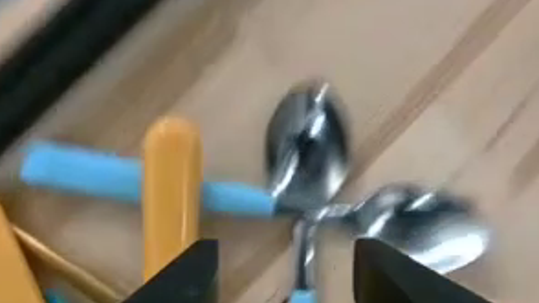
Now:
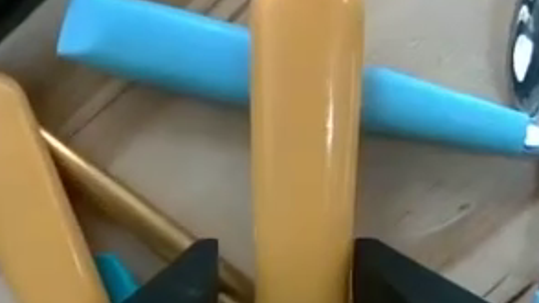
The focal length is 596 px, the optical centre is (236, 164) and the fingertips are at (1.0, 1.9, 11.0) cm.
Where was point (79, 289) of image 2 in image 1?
out of view
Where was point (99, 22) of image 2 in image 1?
[46, 161]
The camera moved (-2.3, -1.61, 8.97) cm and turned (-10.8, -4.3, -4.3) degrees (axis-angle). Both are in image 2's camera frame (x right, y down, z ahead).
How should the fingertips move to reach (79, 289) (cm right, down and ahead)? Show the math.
In image 1: out of view, so can't triangulate
Depth by eye ~ 11.2 cm
Right of the camera = (x - centre x) * depth / focal length = (79 - 236) * 11.2 / 596 = -3.0 cm
Down from the camera = (y - centre y) * depth / focal length = (289 - 164) * 11.2 / 596 = 2.3 cm
From the fingertips = (right, down, depth) - fingertips = (-3.0, 2.3, 11.2) - (1.0, 1.9, 11.0) = (-4.0, 0.4, 0.2) cm
Would the fingertips close on that exact spot? maybe
